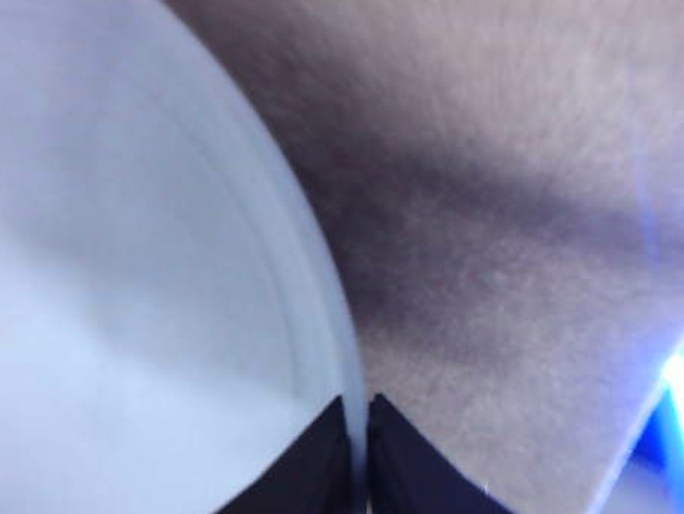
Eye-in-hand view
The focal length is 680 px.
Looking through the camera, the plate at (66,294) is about 175 mm away.
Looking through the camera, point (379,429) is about 112 mm away.
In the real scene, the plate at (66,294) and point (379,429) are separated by 101 mm, point to point.
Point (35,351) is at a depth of 181 mm.
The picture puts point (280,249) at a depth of 152 mm.
